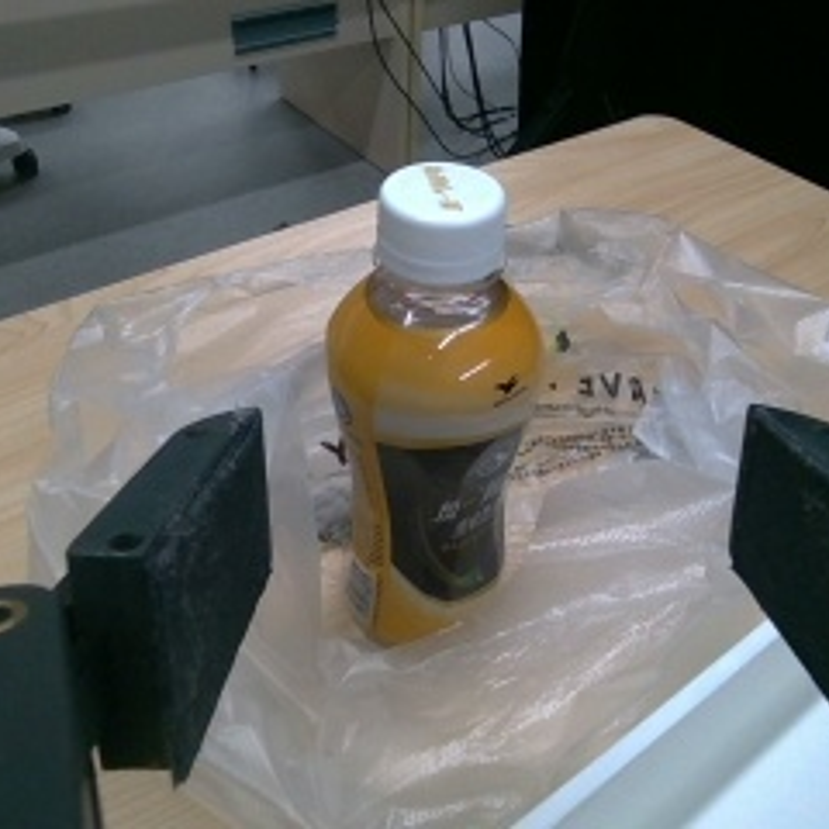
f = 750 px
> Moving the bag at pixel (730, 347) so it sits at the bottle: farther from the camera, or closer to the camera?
Closer
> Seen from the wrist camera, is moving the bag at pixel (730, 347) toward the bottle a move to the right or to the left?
Left
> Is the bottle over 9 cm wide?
Nope
